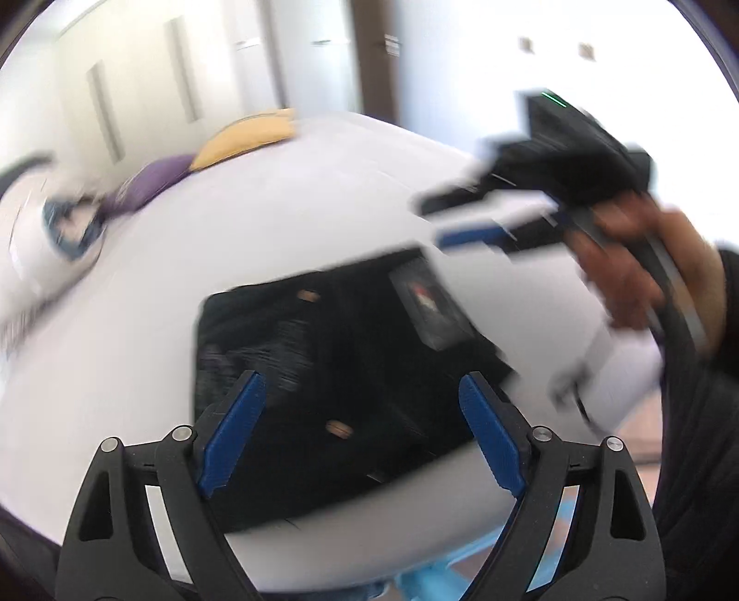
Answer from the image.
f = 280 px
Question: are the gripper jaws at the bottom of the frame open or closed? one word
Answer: Open

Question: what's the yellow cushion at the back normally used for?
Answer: It's for resting your head or leaning against.

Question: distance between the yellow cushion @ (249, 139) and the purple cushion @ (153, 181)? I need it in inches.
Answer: 16.5 in

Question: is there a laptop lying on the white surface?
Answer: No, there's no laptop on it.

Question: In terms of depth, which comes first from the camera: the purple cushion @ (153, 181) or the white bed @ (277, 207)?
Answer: The white bed

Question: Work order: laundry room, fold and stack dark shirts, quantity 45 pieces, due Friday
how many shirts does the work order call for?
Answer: 45 pieces

